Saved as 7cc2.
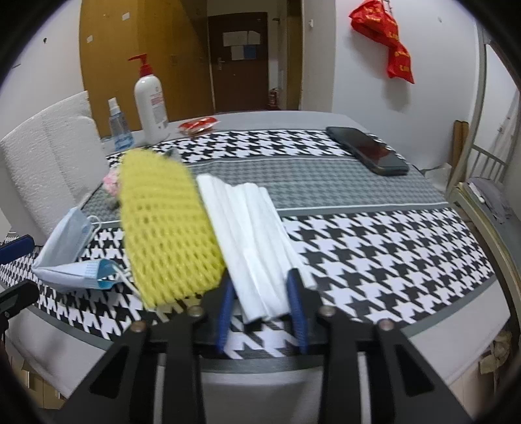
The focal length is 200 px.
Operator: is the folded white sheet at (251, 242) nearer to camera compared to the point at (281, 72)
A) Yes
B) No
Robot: A
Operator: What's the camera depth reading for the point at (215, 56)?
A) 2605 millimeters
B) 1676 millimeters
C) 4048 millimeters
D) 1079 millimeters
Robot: A
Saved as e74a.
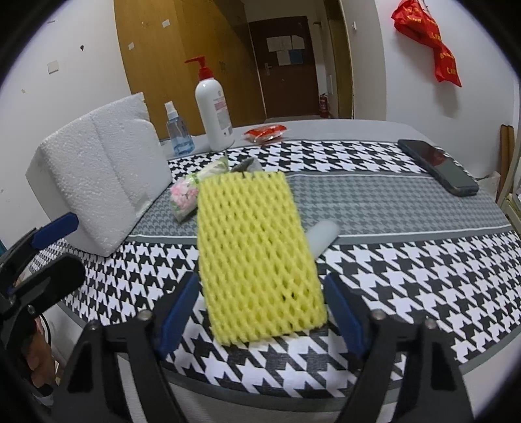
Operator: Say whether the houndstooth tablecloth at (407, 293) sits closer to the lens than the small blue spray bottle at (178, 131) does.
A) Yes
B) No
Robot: A
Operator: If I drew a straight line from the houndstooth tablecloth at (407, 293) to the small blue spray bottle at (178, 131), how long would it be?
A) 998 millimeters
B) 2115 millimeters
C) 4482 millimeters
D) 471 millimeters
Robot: D
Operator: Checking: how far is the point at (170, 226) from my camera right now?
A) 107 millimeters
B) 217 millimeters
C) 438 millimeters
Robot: B
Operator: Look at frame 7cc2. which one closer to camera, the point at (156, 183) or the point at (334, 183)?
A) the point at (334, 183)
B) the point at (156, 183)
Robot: B
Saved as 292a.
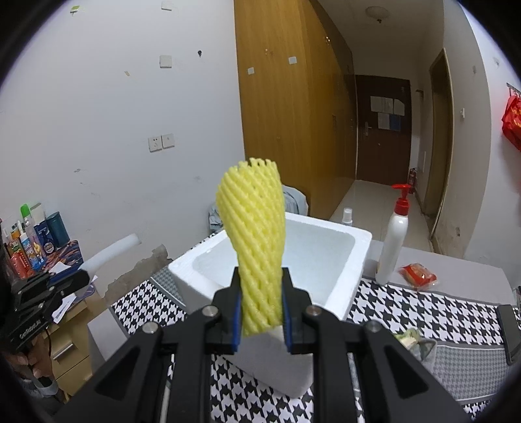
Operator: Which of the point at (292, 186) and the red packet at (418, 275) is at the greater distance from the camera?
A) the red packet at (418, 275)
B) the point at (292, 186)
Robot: B
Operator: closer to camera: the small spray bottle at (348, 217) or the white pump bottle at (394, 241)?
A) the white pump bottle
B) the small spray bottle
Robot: A
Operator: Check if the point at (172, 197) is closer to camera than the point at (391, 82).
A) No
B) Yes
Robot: B
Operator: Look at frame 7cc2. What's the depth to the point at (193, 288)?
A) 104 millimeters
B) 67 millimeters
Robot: A
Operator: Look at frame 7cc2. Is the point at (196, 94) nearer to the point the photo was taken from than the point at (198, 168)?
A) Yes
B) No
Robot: B
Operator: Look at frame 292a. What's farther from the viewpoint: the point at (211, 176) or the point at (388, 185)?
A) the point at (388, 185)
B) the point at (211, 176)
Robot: A
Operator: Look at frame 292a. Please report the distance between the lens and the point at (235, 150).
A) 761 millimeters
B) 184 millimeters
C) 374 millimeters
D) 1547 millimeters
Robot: D
